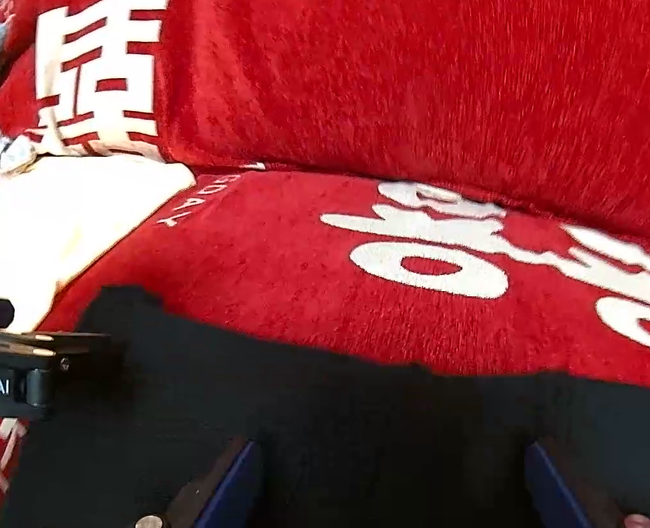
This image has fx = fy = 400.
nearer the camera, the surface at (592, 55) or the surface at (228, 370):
surface at (228, 370)
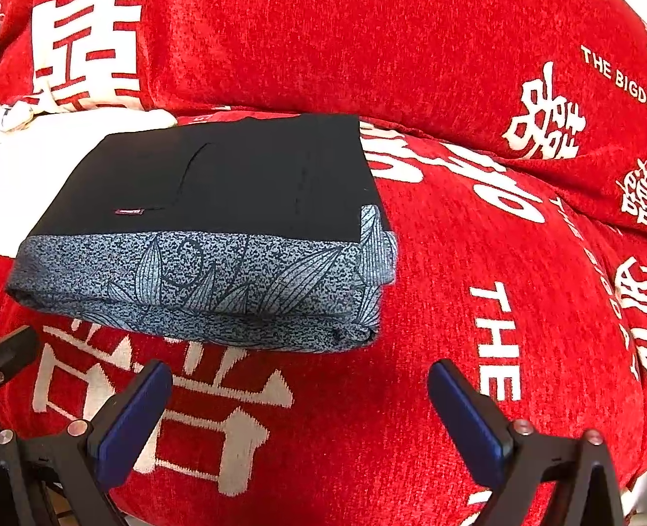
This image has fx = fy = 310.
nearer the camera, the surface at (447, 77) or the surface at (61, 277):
surface at (61, 277)
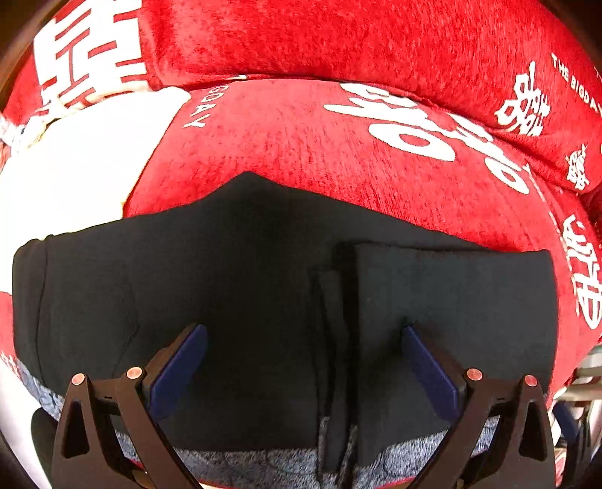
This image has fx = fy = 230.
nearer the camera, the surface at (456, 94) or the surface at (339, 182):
surface at (339, 182)
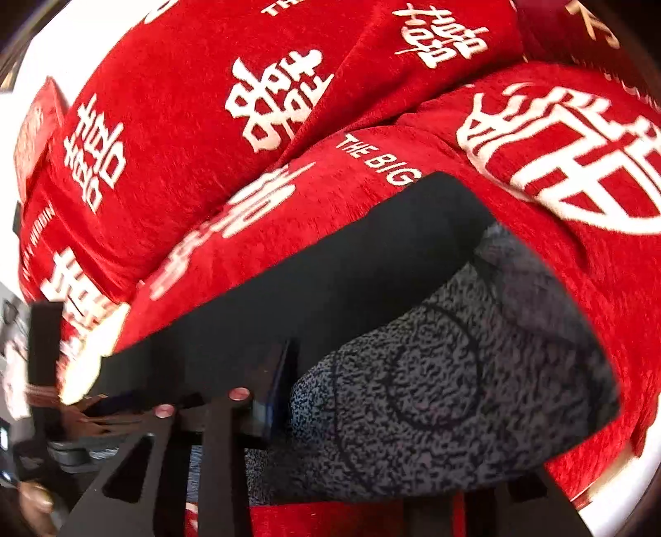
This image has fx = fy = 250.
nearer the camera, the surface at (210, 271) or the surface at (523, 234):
surface at (523, 234)
